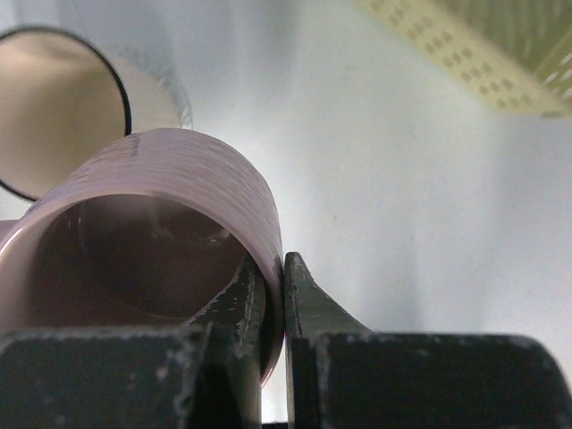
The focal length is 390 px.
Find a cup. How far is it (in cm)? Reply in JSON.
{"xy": [55, 97], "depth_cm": 23.7}
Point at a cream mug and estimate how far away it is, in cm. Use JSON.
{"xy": [123, 249], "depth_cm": 16.0}
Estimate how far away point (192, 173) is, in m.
0.11
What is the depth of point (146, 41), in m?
0.28
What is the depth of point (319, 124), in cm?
27.9
